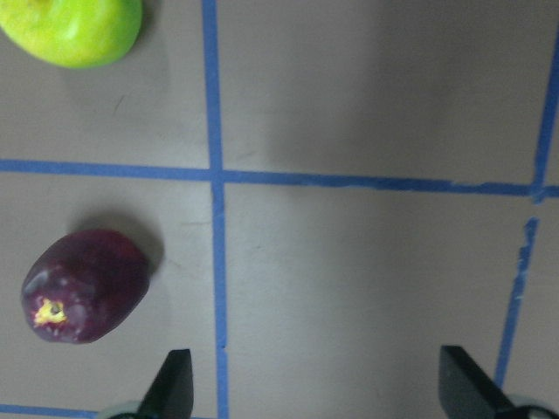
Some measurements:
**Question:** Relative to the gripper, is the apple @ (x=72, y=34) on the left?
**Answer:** yes

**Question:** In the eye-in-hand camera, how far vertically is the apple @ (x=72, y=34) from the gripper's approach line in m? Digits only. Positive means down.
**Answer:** -0.150

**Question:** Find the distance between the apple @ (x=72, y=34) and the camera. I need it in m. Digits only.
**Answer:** 0.231

